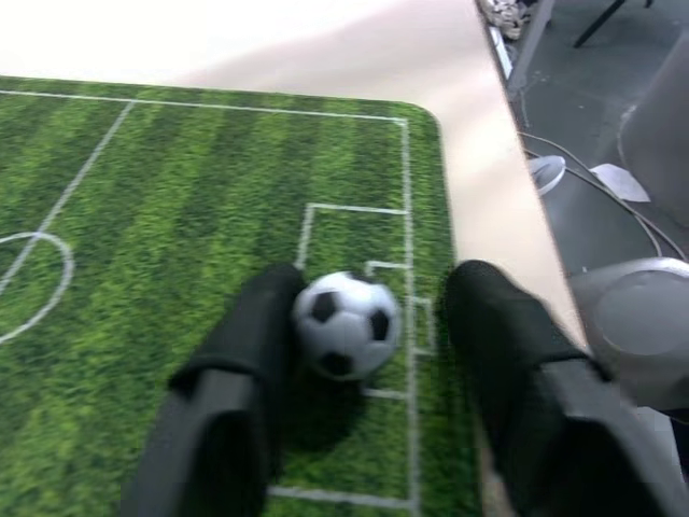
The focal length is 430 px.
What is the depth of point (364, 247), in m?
0.121
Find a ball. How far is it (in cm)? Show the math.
Pixel: (345, 324)
Opposite edges: (344, 271), (350, 380)
Apparent size = sqrt((350 - 344)^2 + (380 - 271)^2) = 109 px
Physical size ≈ 2.4 cm
Depth = focal length * physical size / apparent size = 430 * 2.4 / 109 = 9.5 cm
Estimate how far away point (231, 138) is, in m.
0.155
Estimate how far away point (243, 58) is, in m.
0.199
